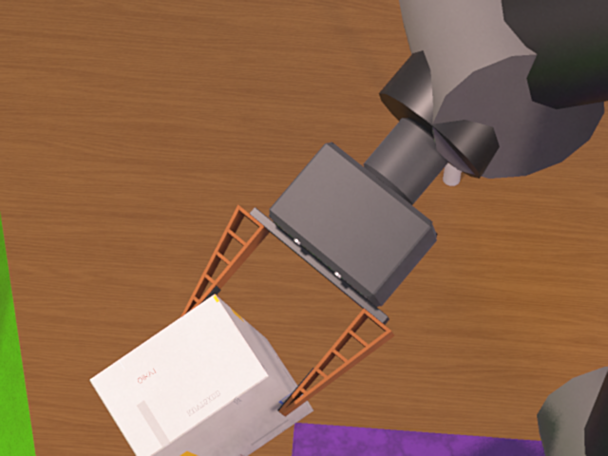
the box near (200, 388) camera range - 1.00 m.
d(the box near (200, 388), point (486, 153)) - 0.24 m.
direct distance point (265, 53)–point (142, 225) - 0.46 m.
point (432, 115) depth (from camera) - 1.06 m.
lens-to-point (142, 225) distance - 2.79 m.
